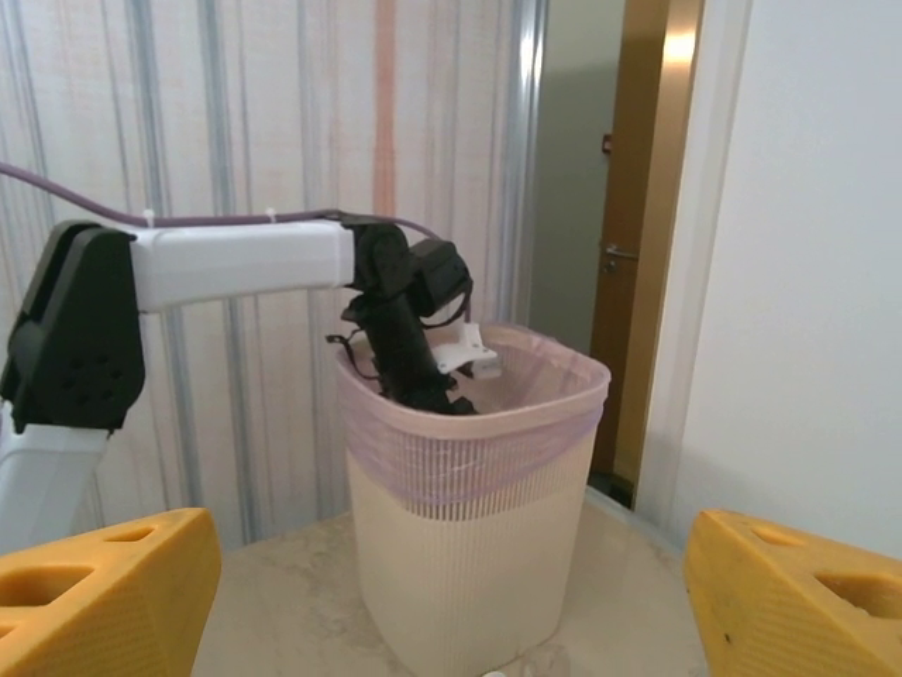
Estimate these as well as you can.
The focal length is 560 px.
* **the bin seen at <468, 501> left-right relation to gripper:** right
* **the bin distance along gripper axis (cm):** 29.1
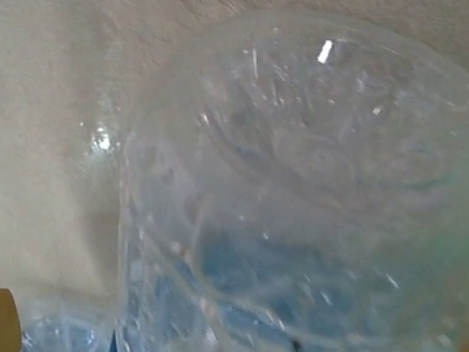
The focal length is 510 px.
* **the bottle seen at <328, 197> left-right relation to gripper:** right
* **the bottle seen at <328, 197> distance along gripper axis (cm):** 1.7
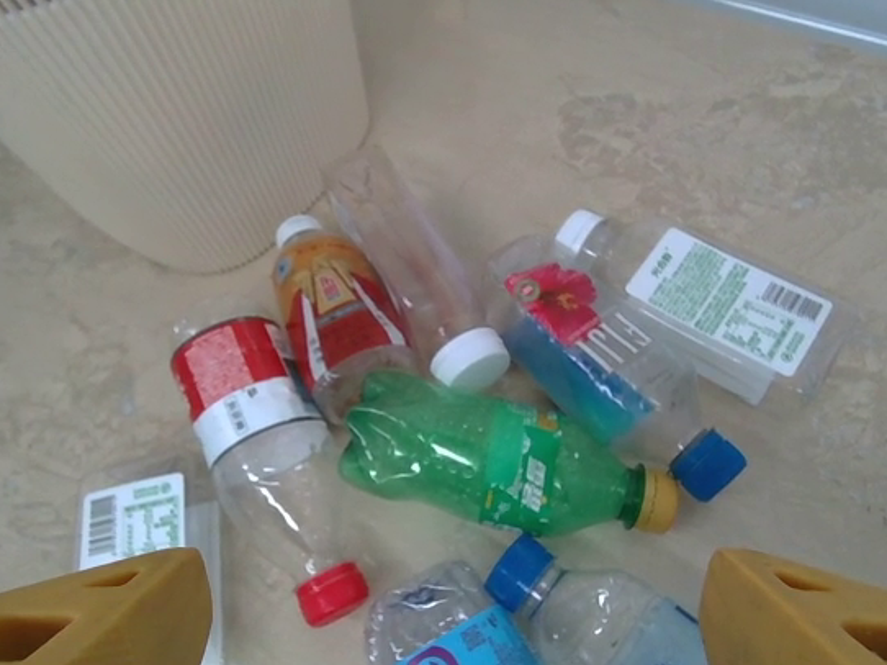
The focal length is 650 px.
* **the close bottle seen at <612, 641> left-right relation to gripper:** right
* **the green bottle seen at <493, 461> distance along gripper axis (cm):** 16.9
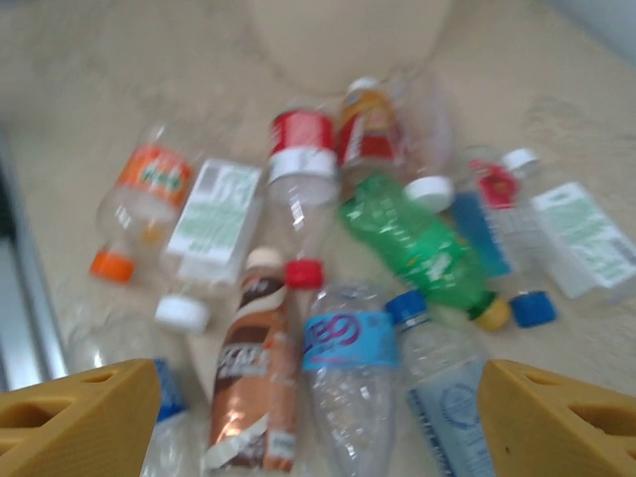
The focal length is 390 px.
* **the brown-label bottle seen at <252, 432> left-right relation to gripper:** left
* **the blue label seen at <359, 338> distance along gripper axis (cm):** 14.4
